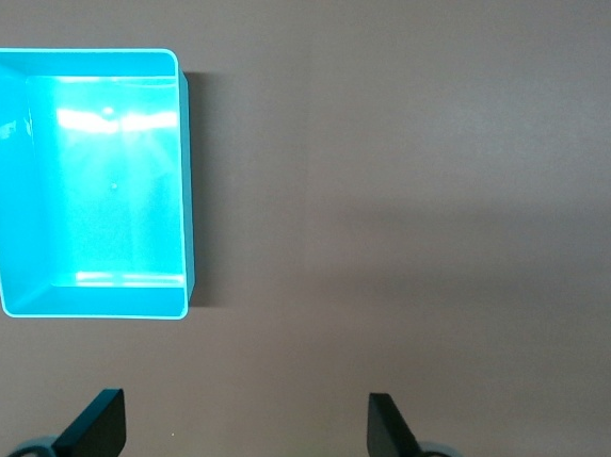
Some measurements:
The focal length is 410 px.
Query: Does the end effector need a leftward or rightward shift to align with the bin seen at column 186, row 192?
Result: left
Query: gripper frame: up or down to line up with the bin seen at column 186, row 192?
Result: up
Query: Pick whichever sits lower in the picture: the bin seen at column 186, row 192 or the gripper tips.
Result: the gripper tips
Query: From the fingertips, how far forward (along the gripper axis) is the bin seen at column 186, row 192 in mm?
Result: roughly 384 millimeters
